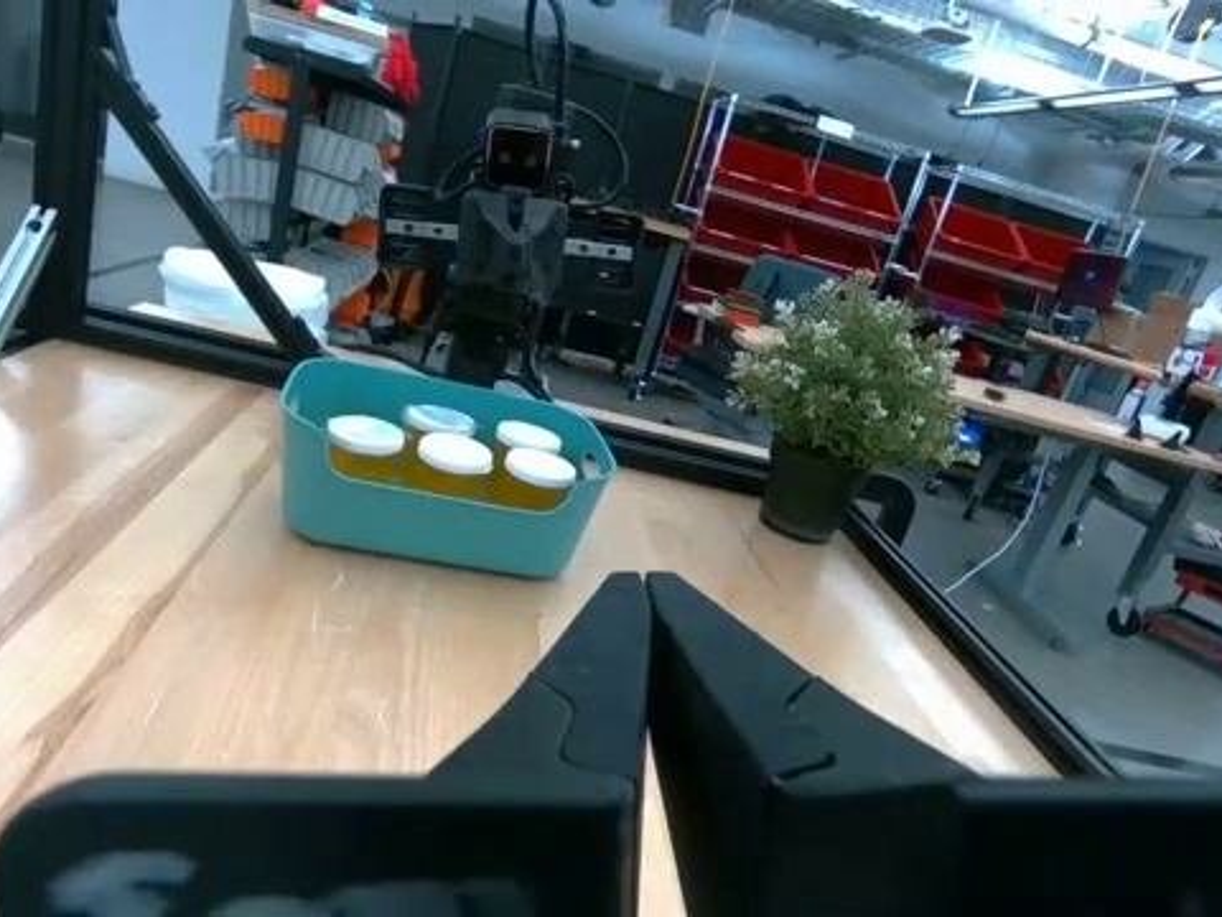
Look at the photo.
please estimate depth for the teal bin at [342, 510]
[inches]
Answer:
About 18.5 inches
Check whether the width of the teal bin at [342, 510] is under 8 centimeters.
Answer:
No
